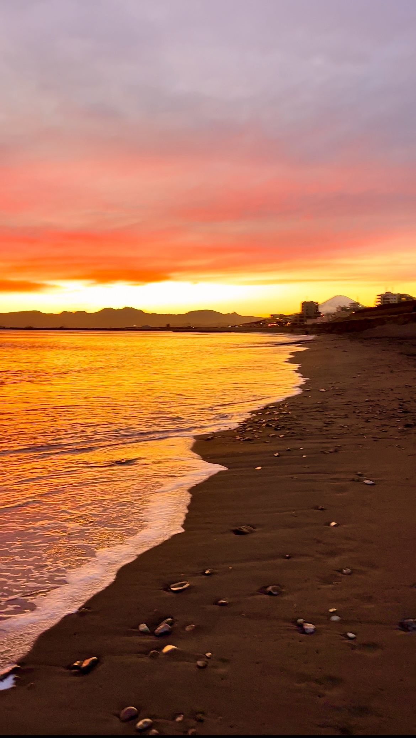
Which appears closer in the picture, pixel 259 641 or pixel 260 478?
pixel 259 641

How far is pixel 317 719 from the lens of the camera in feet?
8.41

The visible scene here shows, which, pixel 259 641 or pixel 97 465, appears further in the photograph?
pixel 97 465

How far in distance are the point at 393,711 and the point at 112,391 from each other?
15505 millimetres

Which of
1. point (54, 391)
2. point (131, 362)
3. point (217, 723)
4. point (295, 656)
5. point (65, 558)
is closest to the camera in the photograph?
point (217, 723)

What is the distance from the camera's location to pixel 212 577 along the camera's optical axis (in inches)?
162

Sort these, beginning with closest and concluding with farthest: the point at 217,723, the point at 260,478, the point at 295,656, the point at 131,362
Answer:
the point at 217,723
the point at 295,656
the point at 260,478
the point at 131,362

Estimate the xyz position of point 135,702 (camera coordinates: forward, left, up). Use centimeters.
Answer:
(271, 44, -200)

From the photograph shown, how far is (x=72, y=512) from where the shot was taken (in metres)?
5.73

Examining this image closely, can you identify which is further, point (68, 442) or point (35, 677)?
point (68, 442)

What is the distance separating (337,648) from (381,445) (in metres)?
5.80

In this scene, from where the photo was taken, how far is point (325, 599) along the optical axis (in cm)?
368

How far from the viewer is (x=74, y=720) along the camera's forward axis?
2.60m

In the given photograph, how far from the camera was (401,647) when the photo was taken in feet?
10.2

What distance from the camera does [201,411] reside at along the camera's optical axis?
12875mm

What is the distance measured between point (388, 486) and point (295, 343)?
197 ft

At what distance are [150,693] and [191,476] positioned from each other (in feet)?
14.3

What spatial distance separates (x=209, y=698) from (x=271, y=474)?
14.5 feet

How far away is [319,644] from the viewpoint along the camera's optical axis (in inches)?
124

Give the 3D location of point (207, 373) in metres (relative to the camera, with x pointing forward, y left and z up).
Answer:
(24.30, 0.05, -0.23)

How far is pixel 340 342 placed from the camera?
2088 inches

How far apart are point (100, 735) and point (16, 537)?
299cm

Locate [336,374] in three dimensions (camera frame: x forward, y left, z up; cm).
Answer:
(2064, -584, -26)
